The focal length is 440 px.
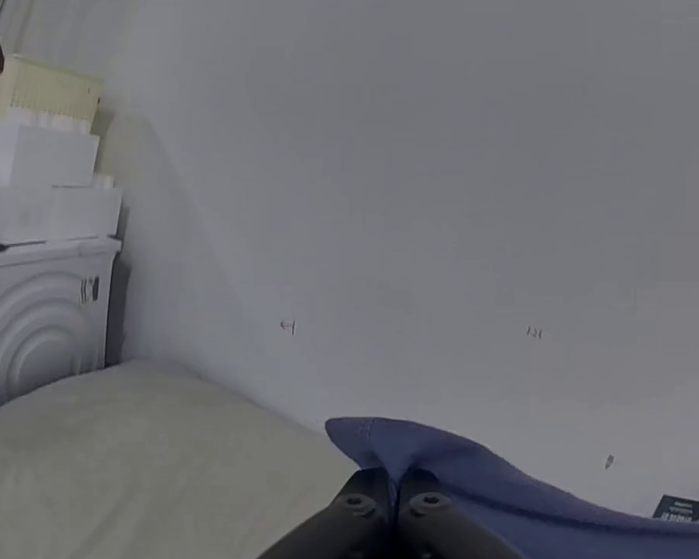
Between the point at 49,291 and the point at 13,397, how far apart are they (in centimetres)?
31.5

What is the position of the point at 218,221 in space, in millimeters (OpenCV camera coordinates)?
(-398, -173, 1284)

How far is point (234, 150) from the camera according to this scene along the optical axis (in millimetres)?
1245

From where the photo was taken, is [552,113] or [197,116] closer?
[552,113]

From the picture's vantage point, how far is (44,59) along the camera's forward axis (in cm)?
149.3

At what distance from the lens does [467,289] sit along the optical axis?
107.6cm

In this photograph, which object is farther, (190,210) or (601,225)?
(190,210)

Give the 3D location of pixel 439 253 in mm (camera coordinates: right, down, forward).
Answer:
(228, -66, 1090)

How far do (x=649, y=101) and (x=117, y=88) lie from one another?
1709 millimetres

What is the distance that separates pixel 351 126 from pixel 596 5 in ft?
2.47

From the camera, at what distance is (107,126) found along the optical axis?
141.0 cm

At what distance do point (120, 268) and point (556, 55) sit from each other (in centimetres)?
152.6

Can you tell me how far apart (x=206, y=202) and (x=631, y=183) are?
119.4 cm

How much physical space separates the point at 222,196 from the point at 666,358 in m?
1.33

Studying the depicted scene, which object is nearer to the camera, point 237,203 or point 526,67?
point 526,67

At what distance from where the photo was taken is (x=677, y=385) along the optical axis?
91.7cm

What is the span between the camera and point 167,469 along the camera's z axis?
2.783 feet

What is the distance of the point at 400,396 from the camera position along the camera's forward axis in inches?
45.45

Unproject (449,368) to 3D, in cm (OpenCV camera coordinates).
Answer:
(25.8, 23.4, 110.6)

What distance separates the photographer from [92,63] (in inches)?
56.09

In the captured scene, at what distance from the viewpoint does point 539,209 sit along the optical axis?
3.287ft
